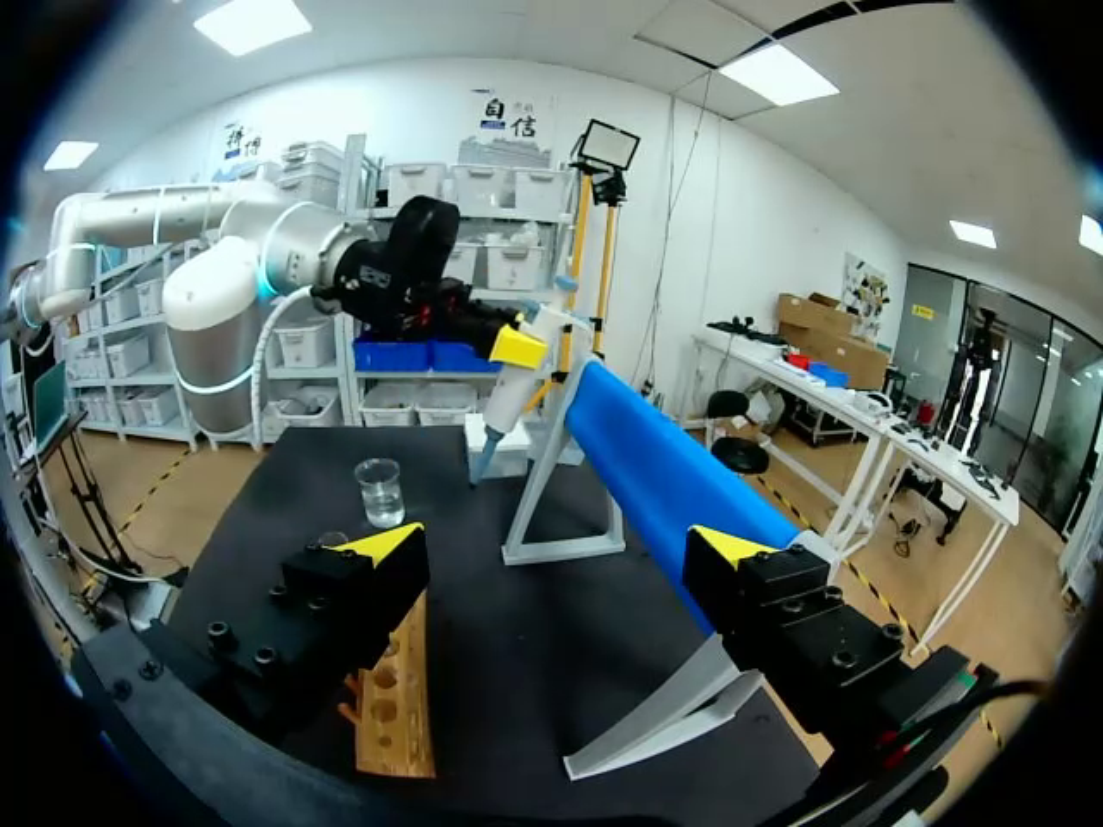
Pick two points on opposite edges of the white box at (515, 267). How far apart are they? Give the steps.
True size ≈ 25.3 cm
Opposite edges: (488, 267), (540, 267)
Size in the image = 540 − 488 = 52 px
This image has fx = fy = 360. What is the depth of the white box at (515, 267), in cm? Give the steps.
Distance = focal length × true size ÷ size in the image = 360 × 25.3 ÷ 52 = 175.2 cm
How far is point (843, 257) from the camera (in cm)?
284.7
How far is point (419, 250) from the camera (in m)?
0.244
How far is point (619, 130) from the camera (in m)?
1.322
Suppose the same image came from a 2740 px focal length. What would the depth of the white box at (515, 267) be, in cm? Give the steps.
Distance = focal length × true size ÷ size in the image = 2740 × 25.3 ÷ 52 = 1333.1 cm
